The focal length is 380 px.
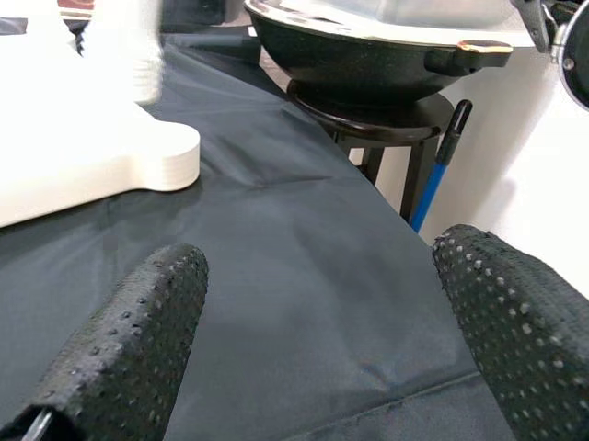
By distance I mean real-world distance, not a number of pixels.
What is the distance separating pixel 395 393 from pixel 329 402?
0.038 meters

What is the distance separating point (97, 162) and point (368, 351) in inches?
9.26

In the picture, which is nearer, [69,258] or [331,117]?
[69,258]

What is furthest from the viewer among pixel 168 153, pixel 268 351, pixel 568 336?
pixel 168 153

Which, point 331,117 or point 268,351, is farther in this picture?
point 331,117

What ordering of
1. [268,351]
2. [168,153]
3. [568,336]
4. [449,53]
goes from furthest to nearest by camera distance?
[449,53]
[168,153]
[268,351]
[568,336]

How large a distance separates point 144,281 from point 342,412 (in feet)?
0.521

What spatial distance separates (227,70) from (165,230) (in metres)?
0.371

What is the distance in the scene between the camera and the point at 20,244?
0.250 meters

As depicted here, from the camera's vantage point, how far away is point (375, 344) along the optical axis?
226 millimetres

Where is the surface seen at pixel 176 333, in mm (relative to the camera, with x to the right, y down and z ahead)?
(-25, 23, 76)

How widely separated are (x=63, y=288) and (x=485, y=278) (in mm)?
240

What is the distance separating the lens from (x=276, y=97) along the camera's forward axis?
507 millimetres

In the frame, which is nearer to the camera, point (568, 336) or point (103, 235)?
point (568, 336)

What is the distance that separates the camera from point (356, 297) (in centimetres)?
25.5

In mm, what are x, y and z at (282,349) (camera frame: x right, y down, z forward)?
(-9, 77, 218)

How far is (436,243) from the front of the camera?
104 mm

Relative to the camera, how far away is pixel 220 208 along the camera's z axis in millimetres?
311

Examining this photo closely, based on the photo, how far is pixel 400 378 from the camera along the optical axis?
0.694 feet

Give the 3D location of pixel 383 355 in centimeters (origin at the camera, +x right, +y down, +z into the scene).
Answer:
(5.1, 8.1, 22.1)

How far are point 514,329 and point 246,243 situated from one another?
0.226 metres

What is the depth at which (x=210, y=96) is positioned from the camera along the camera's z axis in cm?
48.6

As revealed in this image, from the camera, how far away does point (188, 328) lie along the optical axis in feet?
0.272
